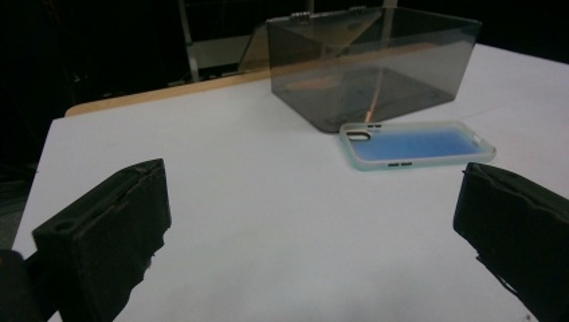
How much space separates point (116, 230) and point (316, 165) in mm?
235

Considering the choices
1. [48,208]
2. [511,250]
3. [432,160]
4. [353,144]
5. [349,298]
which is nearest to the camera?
[511,250]

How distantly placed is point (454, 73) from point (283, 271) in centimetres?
33.8

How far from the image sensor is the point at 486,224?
7.9 centimetres

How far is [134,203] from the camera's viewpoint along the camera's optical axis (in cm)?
7.1

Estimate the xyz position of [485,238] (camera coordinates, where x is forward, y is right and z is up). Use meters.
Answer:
(0.080, 0.055, -0.021)

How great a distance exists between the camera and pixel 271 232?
22.2 cm

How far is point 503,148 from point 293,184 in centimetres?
23.4

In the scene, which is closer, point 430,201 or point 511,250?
point 511,250

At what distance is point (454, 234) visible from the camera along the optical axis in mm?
218

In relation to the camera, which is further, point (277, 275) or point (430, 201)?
point (430, 201)

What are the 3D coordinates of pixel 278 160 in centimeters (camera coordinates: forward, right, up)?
(29.8, -0.6, 0.1)

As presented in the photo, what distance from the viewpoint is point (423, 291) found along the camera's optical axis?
7.14 inches

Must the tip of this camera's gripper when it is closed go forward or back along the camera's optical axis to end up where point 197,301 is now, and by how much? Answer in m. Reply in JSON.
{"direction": "forward", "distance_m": 0.065}

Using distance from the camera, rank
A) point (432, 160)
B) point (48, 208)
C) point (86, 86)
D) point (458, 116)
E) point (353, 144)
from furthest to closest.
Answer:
point (86, 86), point (458, 116), point (353, 144), point (432, 160), point (48, 208)

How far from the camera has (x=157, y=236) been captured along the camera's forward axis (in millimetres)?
81

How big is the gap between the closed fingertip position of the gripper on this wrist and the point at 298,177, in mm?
162

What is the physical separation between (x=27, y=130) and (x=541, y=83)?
1618 millimetres

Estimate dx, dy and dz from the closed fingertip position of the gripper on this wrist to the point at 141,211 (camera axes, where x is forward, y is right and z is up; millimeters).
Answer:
(-39, -46, -5)

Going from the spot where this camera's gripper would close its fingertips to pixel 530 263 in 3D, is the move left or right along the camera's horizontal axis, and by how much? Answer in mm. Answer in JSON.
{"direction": "right", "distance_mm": 48}

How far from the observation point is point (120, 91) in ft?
5.82

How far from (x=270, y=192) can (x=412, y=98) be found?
22.6 centimetres

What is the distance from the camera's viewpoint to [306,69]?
326 millimetres

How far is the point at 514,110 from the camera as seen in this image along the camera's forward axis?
0.38m

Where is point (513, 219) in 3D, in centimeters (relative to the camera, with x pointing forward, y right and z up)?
(7.1, 5.6, -1.4)

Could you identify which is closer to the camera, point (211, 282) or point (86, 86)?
point (211, 282)

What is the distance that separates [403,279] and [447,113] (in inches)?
10.62
